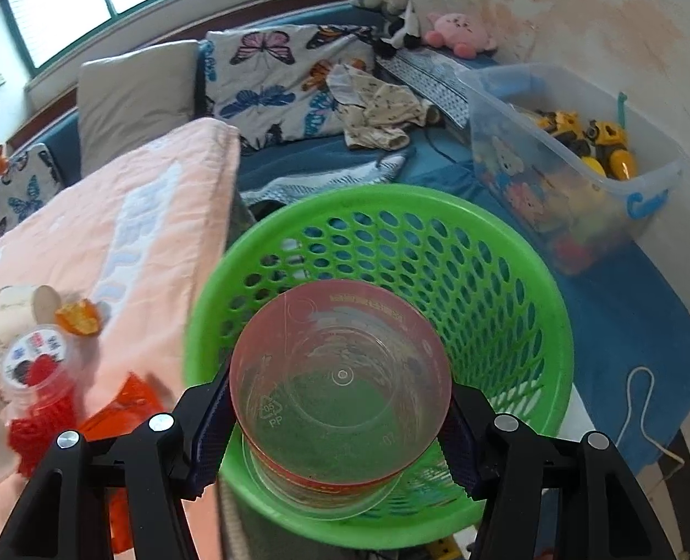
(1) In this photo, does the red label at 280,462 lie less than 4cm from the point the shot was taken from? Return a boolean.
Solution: false
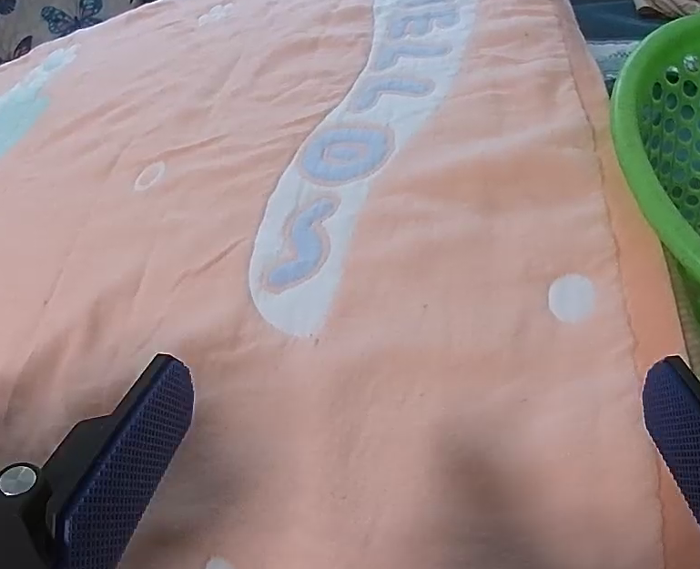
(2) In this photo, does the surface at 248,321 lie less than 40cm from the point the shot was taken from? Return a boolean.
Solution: true
